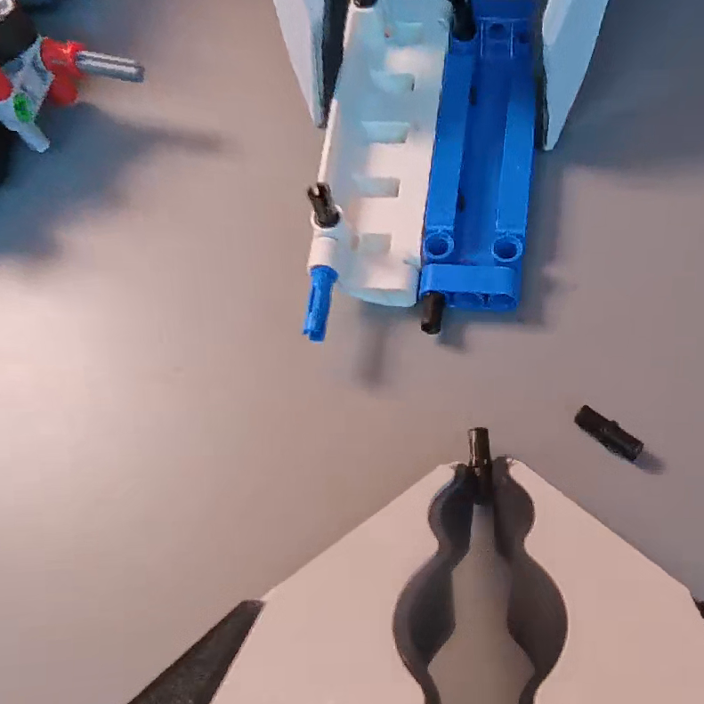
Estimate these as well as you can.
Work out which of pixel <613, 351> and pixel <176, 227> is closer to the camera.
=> pixel <613, 351>
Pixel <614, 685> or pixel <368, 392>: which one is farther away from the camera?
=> pixel <368, 392>
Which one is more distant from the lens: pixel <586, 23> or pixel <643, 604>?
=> pixel <586, 23>
